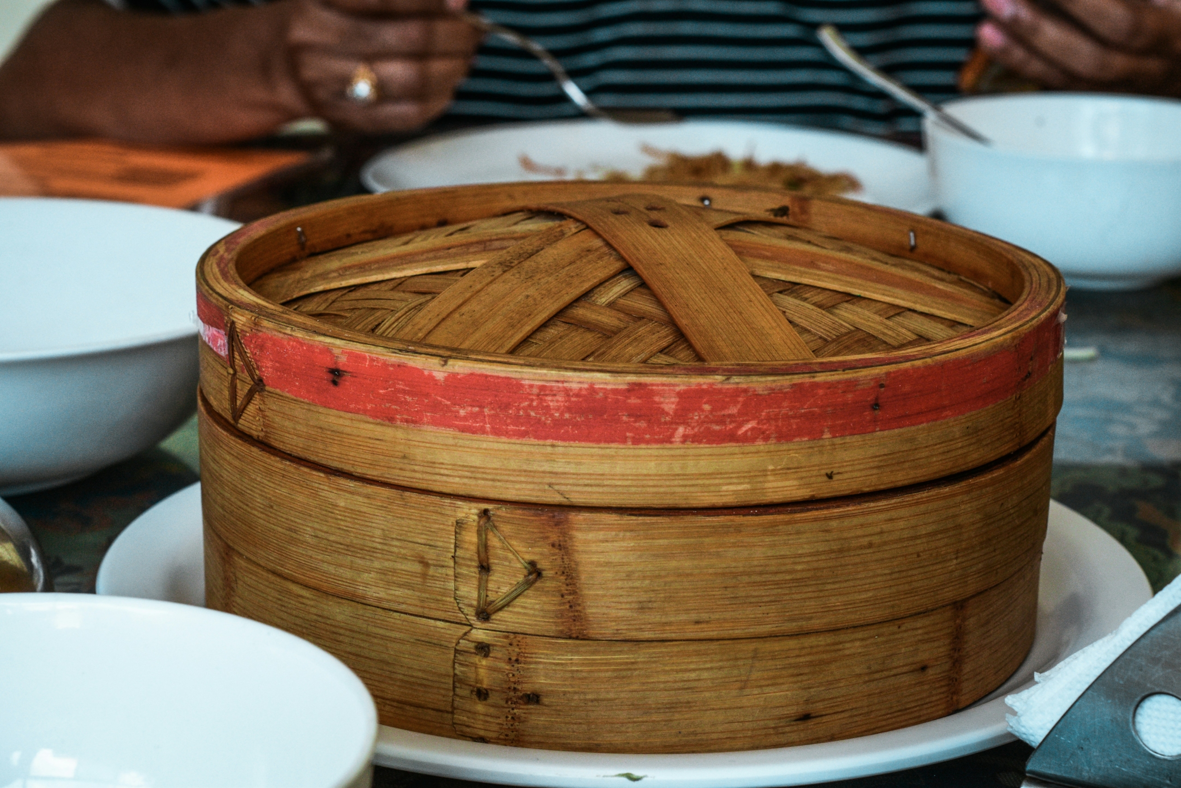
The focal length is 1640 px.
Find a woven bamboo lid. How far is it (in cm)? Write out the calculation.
Position in the image: (629, 343)
Edges: (203, 331), (1059, 355)
Size in the image = √((1059 - 203)² + (355 - 331)²) = 856 px
Physical size ≈ 18.7 cm
Depth = focal length × physical size / size in the image = 1640 × 18.7 / 856 = 35.8 cm
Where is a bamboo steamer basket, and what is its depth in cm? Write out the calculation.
Position in the image: (629, 461)
Edges: (205, 425), (1043, 484)
Size in the image = √((1043 - 205)² + (484 - 425)²) = 840 px
Physical size ≈ 18.1 cm
Depth = focal length × physical size / size in the image = 1640 × 18.1 / 840 = 35.3 cm
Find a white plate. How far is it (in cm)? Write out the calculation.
Position in the image: (626, 153)
Edges: (376, 157), (924, 157)
Size in the image = 924 - 376 = 548 px
Physical size ≈ 26.4 cm
Depth = focal length × physical size / size in the image = 1640 × 26.4 / 548 = 79.0 cm
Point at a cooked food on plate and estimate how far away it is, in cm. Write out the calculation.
Position in the image: (720, 171)
Edges: (520, 159), (860, 183)
Size in the image = √((860 - 520)² + (183 - 159)²) = 341 px
Physical size ≈ 14.5 cm
Depth = focal length × physical size / size in the image = 1640 × 14.5 / 341 = 69.7 cm
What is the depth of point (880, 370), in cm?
33.9
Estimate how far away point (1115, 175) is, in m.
0.599
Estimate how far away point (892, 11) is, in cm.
104.0
